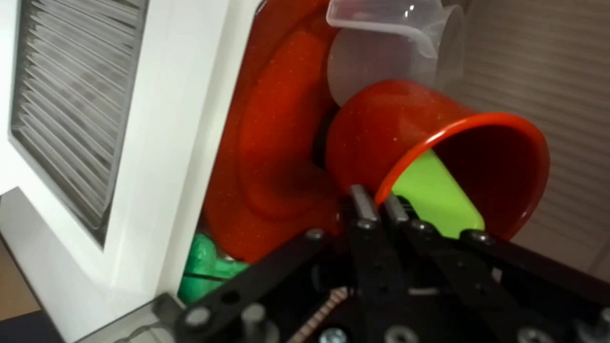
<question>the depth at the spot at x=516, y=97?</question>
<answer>34.2cm or so.</answer>
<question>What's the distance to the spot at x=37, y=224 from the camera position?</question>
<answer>Depth: 104.4cm.</answer>
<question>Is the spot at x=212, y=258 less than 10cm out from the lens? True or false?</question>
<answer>False.</answer>
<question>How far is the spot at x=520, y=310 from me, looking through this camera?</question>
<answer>It's roughly 7.9cm from the lens.</answer>
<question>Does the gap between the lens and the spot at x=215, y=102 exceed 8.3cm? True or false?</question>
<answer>True.</answer>
